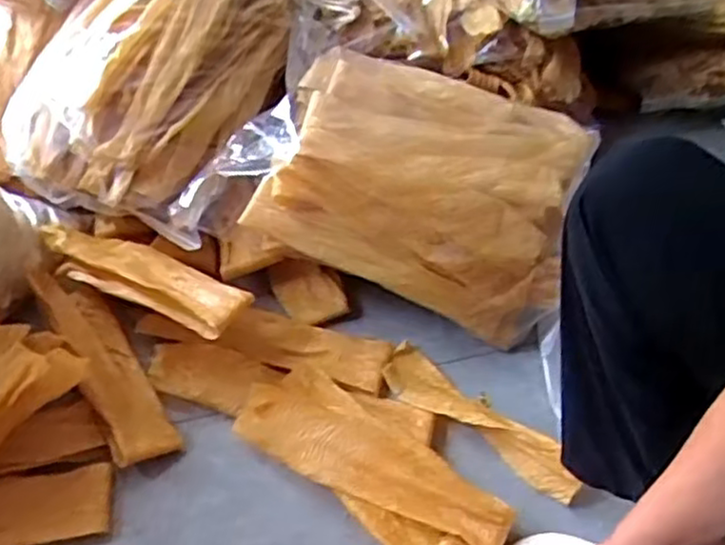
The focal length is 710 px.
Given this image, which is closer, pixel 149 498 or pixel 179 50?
pixel 149 498

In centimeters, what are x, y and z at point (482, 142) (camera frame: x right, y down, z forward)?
(15.5, -16.7, 91.9)

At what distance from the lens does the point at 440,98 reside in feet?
3.115

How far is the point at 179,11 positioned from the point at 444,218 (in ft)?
1.490

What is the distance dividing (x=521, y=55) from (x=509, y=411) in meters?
0.557

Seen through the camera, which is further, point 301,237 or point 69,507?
point 301,237

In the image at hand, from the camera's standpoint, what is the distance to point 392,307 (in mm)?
945

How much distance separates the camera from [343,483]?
0.758 meters

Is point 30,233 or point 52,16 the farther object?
point 52,16

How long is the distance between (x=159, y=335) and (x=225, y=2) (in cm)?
46.8

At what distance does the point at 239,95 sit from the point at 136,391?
1.414ft

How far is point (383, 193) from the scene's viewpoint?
853 millimetres

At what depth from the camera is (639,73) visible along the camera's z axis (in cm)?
122.2

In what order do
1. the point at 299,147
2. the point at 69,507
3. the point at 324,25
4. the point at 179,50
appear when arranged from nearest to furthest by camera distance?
the point at 69,507, the point at 299,147, the point at 179,50, the point at 324,25

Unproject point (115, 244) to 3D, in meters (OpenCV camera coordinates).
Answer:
(-0.322, -0.037, 0.933)

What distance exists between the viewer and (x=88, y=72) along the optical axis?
0.945 metres

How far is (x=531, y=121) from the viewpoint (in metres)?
0.945

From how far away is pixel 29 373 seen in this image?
716mm

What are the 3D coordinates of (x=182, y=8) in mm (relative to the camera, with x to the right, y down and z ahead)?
(-240, -352, 952)

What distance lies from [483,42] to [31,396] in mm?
795

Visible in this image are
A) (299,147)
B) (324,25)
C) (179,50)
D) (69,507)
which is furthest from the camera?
(324,25)

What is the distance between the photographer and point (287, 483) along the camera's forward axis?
0.782 m

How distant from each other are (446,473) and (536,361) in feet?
0.739
